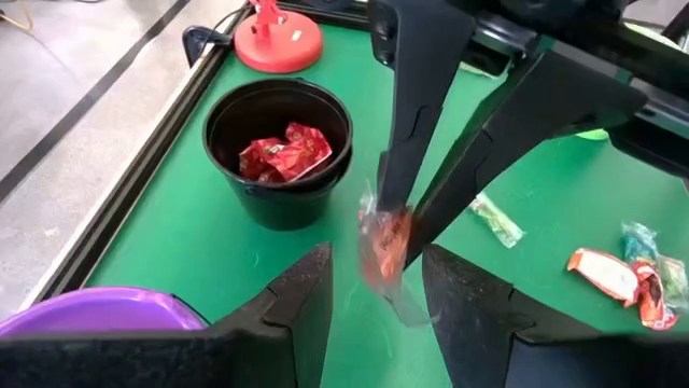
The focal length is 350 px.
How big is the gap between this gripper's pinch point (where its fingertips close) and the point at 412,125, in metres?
0.042

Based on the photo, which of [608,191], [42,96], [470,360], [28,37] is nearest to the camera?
[470,360]

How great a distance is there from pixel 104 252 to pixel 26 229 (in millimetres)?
1271

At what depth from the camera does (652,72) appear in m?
0.100

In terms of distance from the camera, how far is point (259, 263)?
15.13 inches

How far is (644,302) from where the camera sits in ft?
1.242

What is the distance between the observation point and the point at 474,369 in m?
0.073

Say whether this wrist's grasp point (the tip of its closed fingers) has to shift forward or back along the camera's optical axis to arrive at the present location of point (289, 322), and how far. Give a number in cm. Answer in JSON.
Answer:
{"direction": "back", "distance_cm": 5.0}

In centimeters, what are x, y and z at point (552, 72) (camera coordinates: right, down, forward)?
(5.3, -3.2, 8.9)

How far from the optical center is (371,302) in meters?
0.369

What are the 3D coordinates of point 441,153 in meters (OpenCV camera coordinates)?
(0.133, -0.061, 0.491)

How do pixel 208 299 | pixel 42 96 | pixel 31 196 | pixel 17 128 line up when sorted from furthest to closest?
pixel 42 96
pixel 17 128
pixel 31 196
pixel 208 299

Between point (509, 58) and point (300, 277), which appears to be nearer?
point (300, 277)

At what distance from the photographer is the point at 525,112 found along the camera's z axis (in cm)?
9.6

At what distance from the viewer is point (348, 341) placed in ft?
1.132

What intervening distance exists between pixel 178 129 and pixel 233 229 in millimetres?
180

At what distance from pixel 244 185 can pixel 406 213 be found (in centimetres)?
22.3

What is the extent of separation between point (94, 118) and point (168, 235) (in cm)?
156.9

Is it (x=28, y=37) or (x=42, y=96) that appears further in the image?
(x=28, y=37)

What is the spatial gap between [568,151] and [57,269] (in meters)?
0.657

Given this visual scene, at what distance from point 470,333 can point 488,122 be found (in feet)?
0.193

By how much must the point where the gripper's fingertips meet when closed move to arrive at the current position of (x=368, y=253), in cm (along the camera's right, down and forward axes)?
(-0.4, -0.2, -0.2)

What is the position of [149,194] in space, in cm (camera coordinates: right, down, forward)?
(-24.1, -0.3, 42.2)

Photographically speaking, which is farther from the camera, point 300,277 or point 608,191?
point 608,191

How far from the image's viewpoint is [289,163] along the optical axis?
364mm

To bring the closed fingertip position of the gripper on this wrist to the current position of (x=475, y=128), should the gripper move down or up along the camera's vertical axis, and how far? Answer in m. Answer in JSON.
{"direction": "up", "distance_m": 0.041}

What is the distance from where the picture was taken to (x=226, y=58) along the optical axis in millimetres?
570
